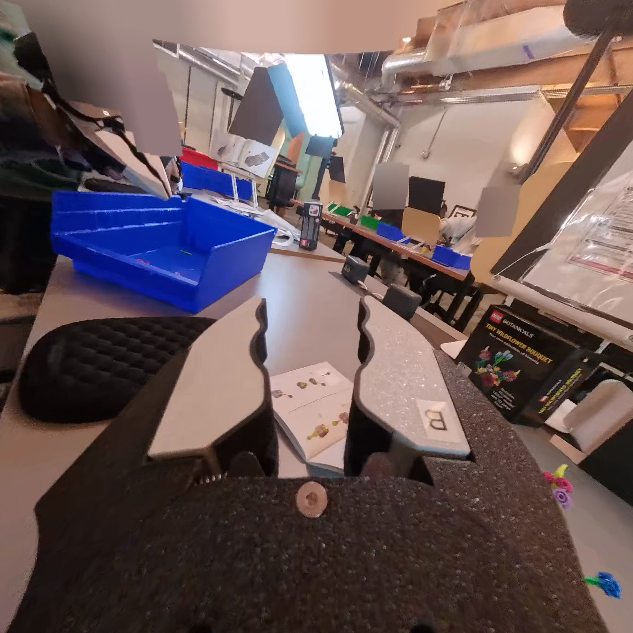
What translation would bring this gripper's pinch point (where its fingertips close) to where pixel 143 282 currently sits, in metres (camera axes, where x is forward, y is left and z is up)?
(0.205, 0.226, 0.037)

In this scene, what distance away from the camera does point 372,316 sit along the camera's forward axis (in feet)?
0.36

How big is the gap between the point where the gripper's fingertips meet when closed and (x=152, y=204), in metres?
0.49

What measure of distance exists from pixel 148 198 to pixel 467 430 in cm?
57.6

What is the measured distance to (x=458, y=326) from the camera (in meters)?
2.01

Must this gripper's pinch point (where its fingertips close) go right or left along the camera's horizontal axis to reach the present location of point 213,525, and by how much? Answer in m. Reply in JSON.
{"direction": "left", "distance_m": 0.016}

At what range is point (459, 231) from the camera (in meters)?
2.45

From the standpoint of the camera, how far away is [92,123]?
0.30 metres

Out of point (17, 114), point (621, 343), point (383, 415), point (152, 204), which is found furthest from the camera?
point (152, 204)

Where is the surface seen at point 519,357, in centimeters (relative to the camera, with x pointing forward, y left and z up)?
(36.8, -28.1, -5.7)

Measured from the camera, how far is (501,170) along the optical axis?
166.93 inches

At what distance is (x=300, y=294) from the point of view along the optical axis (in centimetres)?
55.8

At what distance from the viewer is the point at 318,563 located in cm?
4.2

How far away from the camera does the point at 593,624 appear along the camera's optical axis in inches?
1.57

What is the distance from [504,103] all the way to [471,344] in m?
5.55

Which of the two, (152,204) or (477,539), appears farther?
(152,204)

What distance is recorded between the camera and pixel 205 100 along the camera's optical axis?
4984mm

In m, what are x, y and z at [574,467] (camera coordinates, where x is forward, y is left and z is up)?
(0.332, -0.322, -0.188)

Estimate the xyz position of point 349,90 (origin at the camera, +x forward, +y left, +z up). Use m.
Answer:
(4.468, -0.552, 3.797)

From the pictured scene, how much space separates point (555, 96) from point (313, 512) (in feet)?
18.72

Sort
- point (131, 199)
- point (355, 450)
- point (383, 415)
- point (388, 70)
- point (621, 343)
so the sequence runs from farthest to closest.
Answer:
point (388, 70)
point (131, 199)
point (621, 343)
point (355, 450)
point (383, 415)

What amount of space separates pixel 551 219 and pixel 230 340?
23.17 inches

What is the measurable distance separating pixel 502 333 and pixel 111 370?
473 millimetres

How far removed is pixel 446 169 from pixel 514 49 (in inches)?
87.53

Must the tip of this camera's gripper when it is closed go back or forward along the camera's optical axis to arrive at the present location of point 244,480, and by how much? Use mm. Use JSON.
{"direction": "back", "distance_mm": 92}

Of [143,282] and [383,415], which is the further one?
[143,282]

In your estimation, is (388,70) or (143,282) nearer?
(143,282)
